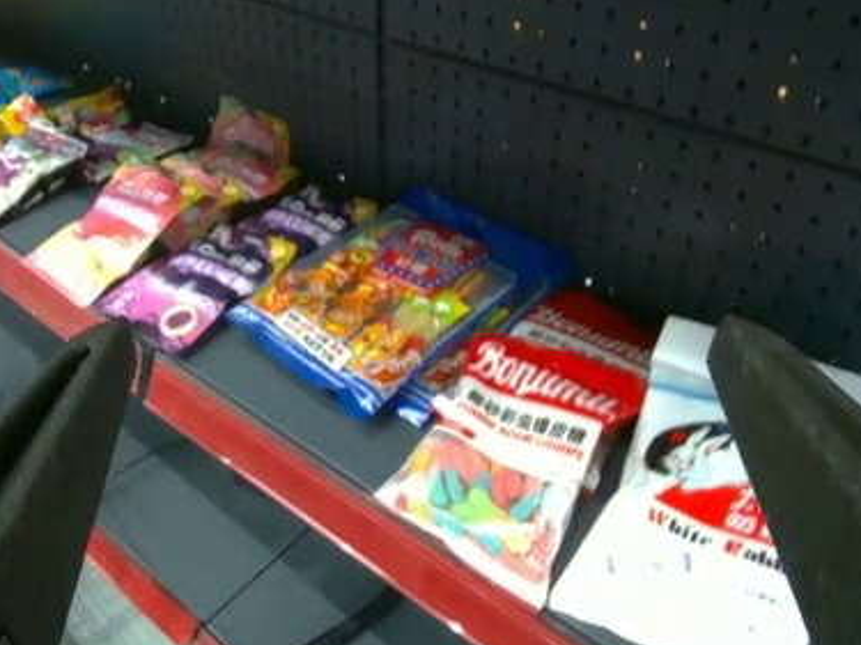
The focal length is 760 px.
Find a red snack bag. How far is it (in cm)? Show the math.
Pixel: (538, 405)
Edges: (440, 397), (581, 487)
Size in pixels = sqrt((581 - 440)^2 + (487 - 397)^2) = 167 px
Physical size: about 11.7 cm
Depth = focal length * physical size / size in pixels = 760 * 11.7 / 167 = 53.2 cm
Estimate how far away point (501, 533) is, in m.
0.475
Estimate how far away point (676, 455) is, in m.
0.477
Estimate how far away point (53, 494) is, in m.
0.094
